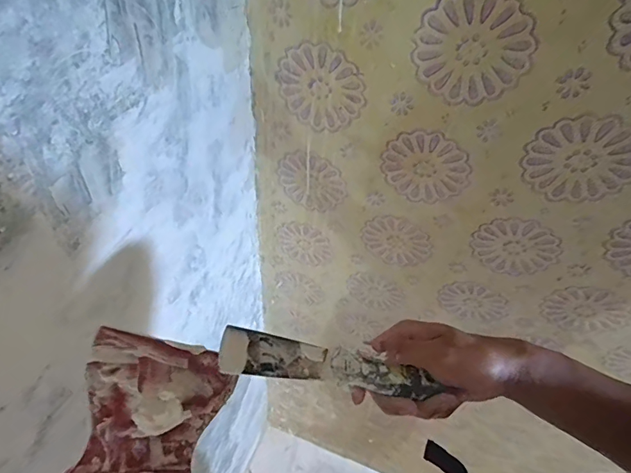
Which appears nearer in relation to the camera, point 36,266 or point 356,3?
point 36,266

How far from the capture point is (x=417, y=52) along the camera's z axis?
41.7cm

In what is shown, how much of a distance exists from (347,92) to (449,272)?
322 mm

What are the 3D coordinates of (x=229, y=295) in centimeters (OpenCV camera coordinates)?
(-14.6, 10.1, 73.9)

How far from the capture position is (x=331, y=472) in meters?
1.87

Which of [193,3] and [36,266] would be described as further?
[193,3]

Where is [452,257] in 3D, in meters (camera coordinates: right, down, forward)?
(0.198, 0.030, 0.625)

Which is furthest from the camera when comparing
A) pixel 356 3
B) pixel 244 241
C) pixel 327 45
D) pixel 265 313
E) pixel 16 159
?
pixel 265 313

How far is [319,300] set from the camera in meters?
0.88

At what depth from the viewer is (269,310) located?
3.324 feet

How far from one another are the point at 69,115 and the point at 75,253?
10.9 cm

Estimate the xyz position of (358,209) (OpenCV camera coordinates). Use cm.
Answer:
(6.3, -3.9, 62.7)

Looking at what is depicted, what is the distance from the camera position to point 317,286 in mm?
842

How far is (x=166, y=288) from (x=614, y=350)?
0.65 meters

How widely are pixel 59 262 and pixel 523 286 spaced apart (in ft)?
1.86

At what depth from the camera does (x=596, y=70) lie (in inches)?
14.48

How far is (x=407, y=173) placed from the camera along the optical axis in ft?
1.77

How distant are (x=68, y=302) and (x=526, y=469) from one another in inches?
52.32

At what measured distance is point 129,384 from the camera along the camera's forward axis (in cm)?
28.0

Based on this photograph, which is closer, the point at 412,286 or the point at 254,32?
the point at 254,32

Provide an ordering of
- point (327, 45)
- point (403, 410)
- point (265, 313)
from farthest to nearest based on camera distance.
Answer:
point (265, 313), point (327, 45), point (403, 410)

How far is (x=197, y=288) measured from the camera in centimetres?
58.9

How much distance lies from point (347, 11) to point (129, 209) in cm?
27.5
